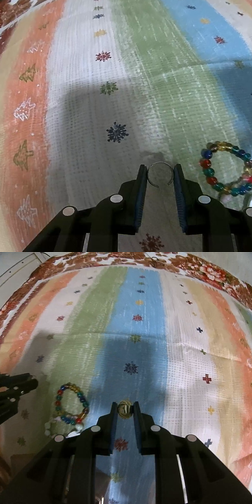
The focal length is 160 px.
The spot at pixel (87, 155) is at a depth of 15.8 cm.
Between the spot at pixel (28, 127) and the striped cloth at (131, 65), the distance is 16.0 cm.
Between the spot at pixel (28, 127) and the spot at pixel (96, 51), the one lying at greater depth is the spot at pixel (96, 51).
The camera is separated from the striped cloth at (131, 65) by 19.5 cm.
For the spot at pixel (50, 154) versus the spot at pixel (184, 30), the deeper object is the spot at pixel (184, 30).
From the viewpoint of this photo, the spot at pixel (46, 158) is 16.3 cm away.
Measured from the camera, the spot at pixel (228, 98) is 16.2 cm away.
